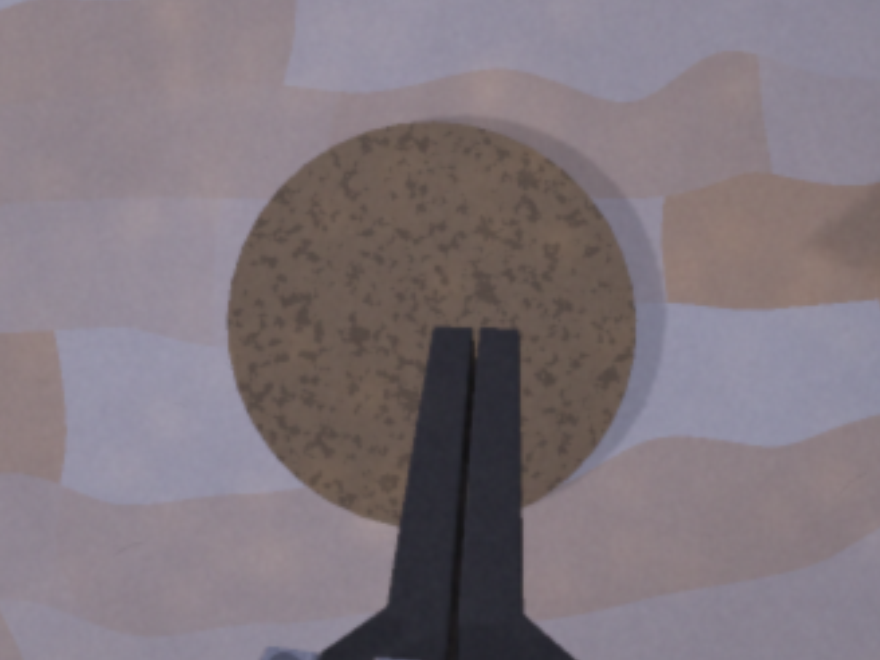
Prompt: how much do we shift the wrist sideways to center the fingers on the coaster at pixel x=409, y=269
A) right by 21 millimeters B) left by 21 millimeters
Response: B

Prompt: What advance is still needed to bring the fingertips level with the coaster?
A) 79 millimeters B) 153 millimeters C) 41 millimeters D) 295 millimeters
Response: C

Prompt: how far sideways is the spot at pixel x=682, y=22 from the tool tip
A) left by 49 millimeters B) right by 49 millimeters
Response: B

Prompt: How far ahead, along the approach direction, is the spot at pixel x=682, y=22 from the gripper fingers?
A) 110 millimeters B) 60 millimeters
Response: A

